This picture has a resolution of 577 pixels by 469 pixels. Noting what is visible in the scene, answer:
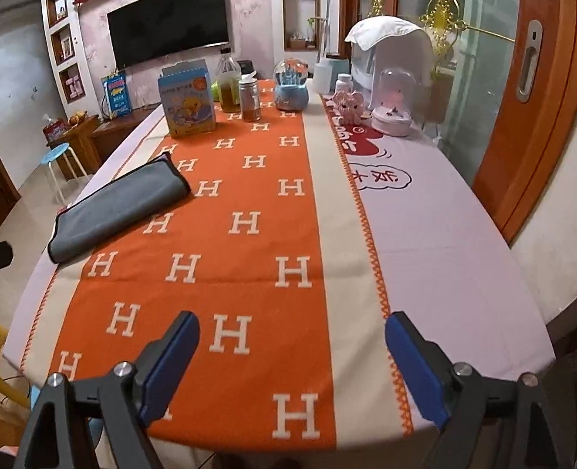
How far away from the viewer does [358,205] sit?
0.420 metres

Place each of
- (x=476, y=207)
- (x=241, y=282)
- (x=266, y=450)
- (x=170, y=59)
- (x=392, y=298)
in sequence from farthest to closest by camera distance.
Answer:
(x=170, y=59) → (x=476, y=207) → (x=241, y=282) → (x=392, y=298) → (x=266, y=450)

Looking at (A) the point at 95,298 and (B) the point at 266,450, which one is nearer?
(B) the point at 266,450

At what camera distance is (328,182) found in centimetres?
46.4

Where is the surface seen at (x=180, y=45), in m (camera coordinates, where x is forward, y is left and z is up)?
(1.731, 0.933, 1.634)

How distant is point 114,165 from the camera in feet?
1.869

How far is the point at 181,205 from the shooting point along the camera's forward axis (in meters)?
0.435

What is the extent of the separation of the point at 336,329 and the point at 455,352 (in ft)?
0.491

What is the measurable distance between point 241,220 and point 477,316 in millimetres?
368

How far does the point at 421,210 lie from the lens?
16.23 inches

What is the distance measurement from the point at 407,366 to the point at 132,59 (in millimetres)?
2766

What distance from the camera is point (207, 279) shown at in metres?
0.330

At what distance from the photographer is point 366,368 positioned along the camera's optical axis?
0.800 feet

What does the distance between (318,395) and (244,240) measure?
0.751 feet

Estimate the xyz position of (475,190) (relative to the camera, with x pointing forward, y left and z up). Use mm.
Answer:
(481, -414, 102)

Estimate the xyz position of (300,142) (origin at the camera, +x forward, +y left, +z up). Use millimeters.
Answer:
(575, -27, 208)

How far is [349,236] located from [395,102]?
0.436m

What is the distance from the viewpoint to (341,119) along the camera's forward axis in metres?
0.634

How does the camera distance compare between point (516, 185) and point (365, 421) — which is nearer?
point (365, 421)

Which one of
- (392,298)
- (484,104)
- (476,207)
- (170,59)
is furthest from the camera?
(170,59)

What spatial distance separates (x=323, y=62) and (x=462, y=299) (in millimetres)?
844

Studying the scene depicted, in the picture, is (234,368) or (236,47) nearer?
(234,368)

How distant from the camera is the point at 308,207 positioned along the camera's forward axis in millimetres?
420
